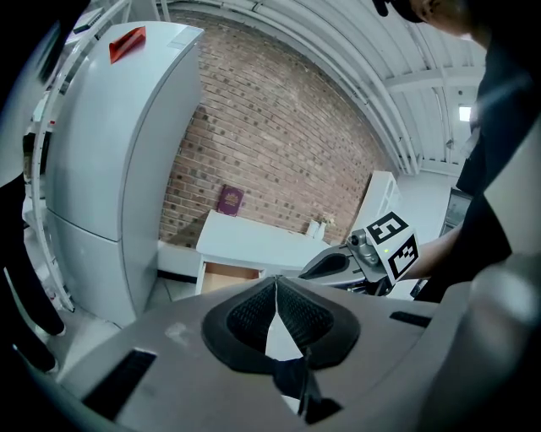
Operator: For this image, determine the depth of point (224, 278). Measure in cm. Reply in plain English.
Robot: In this image, the depth of point (224, 278) is roughly 62.2 centimeters.
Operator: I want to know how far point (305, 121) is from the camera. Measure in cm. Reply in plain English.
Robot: Measured from the camera, point (305, 121) is 101.5 centimeters away.
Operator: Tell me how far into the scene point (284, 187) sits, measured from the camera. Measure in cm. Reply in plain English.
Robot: Looking through the camera, point (284, 187) is about 112.8 centimeters away.
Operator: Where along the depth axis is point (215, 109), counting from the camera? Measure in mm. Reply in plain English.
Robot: Point (215, 109) sits 723 millimeters from the camera.
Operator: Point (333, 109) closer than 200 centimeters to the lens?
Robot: yes
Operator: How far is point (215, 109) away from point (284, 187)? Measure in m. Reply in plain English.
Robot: Between point (215, 109) and point (284, 187), the distance is 0.842 meters.
